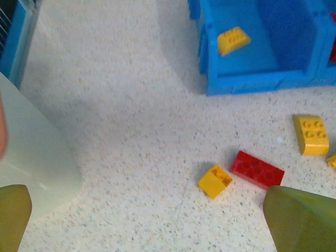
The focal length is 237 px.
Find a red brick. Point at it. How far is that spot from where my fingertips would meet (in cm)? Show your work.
Where the fingertips would meet: pixel (145, 198), depth ≈ 9.3 cm
Red brick: pixel (257, 169), depth ≈ 32.6 cm
Ahead = object depth - fingertip depth = 32.6 - 9.3 = 23.3 cm
Right of the fingertips ≈ 15.9 cm
Down from the fingertips ≈ 4.7 cm
Total distance = √(ahead² + right² + down²) = √(23.3² + 15.9² + 4.7²) = 28.6 cm
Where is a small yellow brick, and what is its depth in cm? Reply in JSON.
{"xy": [215, 181], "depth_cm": 32.0}
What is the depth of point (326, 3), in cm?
45.8
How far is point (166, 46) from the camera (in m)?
0.465
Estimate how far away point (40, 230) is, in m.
0.345
